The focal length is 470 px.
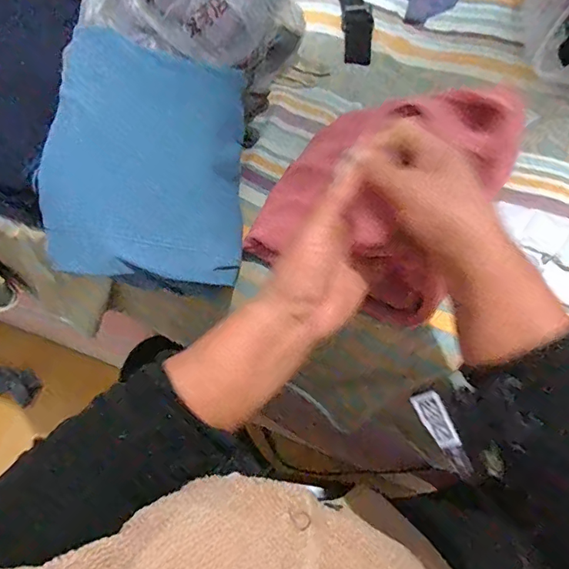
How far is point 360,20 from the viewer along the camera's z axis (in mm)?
740

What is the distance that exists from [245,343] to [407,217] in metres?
0.146

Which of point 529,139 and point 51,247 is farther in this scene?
point 529,139

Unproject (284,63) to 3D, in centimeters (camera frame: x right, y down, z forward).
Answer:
(-0.3, -30.6, 65.6)

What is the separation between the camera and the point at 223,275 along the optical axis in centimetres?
45.7

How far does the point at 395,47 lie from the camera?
70.2 cm

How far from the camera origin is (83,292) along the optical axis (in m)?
0.694

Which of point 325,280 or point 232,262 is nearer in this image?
point 325,280

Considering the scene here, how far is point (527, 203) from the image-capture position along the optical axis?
518 millimetres

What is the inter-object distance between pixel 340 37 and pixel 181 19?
28.5cm

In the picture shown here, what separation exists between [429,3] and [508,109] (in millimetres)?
451

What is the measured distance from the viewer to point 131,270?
0.446 meters

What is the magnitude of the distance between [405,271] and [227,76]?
34.1 cm

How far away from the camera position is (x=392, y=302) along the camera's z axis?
1.366 ft

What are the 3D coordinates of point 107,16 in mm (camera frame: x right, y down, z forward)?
(-216, -325, 561)

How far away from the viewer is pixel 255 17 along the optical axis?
1.881 feet

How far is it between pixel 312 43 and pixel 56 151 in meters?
0.419

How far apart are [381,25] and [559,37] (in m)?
0.244

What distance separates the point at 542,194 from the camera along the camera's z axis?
53.1 centimetres

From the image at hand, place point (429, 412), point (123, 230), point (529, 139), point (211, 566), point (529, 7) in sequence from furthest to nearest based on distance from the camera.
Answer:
point (529, 7) > point (529, 139) > point (123, 230) > point (429, 412) > point (211, 566)

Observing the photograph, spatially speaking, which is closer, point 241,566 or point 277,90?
point 241,566

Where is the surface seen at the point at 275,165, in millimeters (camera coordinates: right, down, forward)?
(-12, -147, 580)

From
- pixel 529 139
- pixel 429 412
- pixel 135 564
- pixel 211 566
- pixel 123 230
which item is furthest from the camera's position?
pixel 529 139
